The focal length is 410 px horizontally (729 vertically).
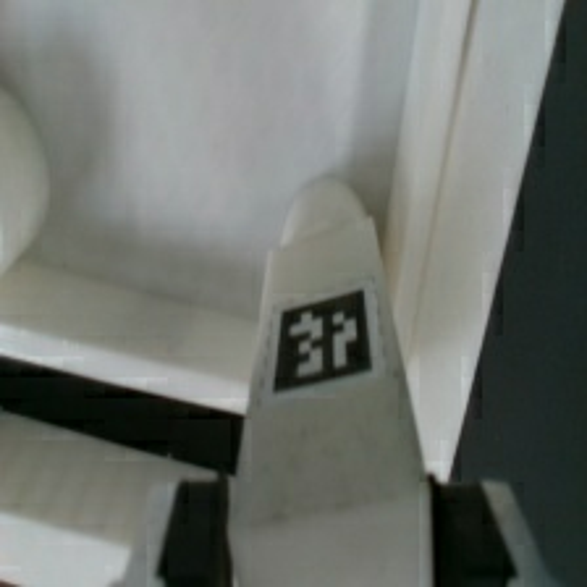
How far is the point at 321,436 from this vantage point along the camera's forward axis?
77 millimetres

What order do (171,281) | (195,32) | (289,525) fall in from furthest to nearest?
(171,281) → (195,32) → (289,525)

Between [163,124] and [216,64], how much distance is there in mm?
23

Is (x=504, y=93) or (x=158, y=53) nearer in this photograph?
(x=504, y=93)

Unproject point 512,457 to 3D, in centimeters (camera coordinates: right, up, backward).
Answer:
(9.2, -4.1, -17.8)

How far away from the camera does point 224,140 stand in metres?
0.146

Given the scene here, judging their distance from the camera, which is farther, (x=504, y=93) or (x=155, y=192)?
(x=155, y=192)

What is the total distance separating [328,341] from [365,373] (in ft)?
0.038

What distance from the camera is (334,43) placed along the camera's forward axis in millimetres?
138

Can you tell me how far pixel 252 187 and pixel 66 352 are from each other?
0.070 m

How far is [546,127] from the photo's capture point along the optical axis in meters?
0.144

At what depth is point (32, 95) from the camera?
5.67 inches

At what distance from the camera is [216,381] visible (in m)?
0.140

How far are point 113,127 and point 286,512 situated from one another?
112mm

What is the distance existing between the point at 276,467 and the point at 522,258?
0.122m

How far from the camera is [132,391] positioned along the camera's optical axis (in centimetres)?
17.5

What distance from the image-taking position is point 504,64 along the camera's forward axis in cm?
11.2

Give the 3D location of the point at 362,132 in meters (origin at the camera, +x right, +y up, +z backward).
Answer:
(0.023, 0.031, -0.145)

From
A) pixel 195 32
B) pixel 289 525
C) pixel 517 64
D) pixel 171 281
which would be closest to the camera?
pixel 289 525

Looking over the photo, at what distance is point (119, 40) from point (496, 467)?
0.176 metres

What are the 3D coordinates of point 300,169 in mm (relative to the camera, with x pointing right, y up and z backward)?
(1, 24, -148)

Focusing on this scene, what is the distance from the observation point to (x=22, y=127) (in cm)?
14.2
